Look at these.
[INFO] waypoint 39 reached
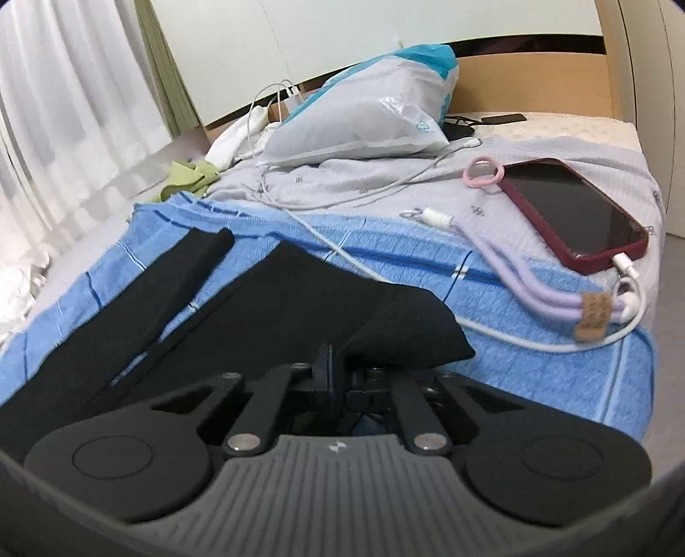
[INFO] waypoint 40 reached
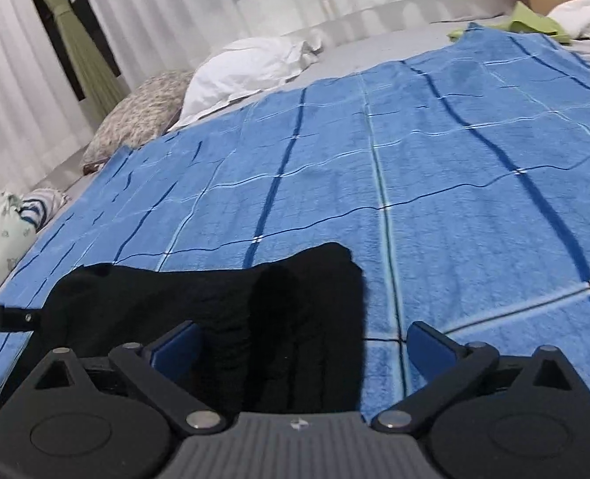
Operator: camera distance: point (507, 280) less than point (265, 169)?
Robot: yes
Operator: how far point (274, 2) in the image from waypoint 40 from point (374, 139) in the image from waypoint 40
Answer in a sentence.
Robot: Point (274, 2) in the image from waypoint 40 and point (374, 139) in the image from waypoint 40 sit about 138.4 centimeters from each other.
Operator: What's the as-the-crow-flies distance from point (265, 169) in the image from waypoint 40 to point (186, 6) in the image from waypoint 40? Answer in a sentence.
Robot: The 3D distance between point (265, 169) in the image from waypoint 40 and point (186, 6) in the image from waypoint 40 comes to 153.8 centimeters.
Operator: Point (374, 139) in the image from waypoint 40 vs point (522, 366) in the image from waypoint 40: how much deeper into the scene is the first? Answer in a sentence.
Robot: Along the optical axis, point (374, 139) in the image from waypoint 40 lies beyond point (522, 366) in the image from waypoint 40 by 26.1 centimeters.
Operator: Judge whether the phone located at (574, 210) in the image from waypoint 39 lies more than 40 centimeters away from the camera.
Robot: no
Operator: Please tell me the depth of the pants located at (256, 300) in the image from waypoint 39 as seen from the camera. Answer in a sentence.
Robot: The pants located at (256, 300) in the image from waypoint 39 sits 23.5 centimeters from the camera.
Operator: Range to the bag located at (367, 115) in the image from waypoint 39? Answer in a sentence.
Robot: Relative to the camera, the bag located at (367, 115) in the image from waypoint 39 sits at a depth of 36.6 centimeters.
